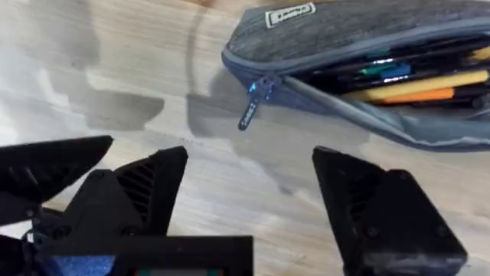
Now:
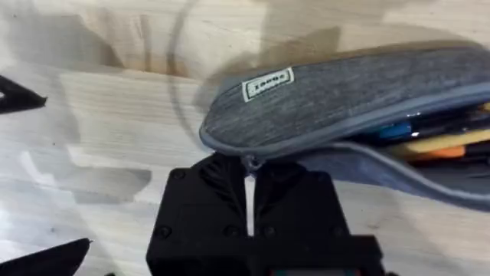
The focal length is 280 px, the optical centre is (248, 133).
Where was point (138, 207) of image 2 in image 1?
[147, 136]
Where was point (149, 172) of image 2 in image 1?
[162, 101]
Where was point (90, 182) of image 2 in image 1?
[104, 106]
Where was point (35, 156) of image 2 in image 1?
[53, 75]
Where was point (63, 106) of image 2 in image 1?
[87, 25]
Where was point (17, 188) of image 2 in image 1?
[30, 107]
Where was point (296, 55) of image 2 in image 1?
out of view
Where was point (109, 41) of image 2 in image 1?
out of view
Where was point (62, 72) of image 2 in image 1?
out of view
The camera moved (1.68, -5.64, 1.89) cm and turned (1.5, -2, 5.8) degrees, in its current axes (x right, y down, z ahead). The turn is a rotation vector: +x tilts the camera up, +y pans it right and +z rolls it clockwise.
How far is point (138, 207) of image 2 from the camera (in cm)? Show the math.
Match in image 1: (147, 136)
Lens distortion: small
Without the rotation = (147, 136) rotated by (-1.5, 2, -5.8) degrees = (159, 153)
Parallax in y = 153 − 207 = -54 px
Pixels from centre = 153 − 133 = 20 px
Depth = (focal length × move down − pixels from centre × move ahead) / parallax = (280 × (-5.64) − 20 × 1.89) / (-54) = (-1579.2 − 37.8) / (-54) = -1617 / (-54) = 29.9 cm
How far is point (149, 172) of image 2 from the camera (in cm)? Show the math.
Match in image 1: (162, 101)
Lens distortion: small
Without the rotation = (162, 101) rotated by (-1.5, 2, -5.8) degrees = (170, 117)
Parallax in y = 117 − 172 = -55 px
Pixels from centre = 117 − 133 = -16 px
Depth = (focal length × move down − pixels from centre × move ahead) / parallax = (280 × (-5.64) − (-16) × 1.89) / (-55) = (-1579.2 − (-30.24)) / (-55) = -1548.96 / (-55) = 28.2 cm
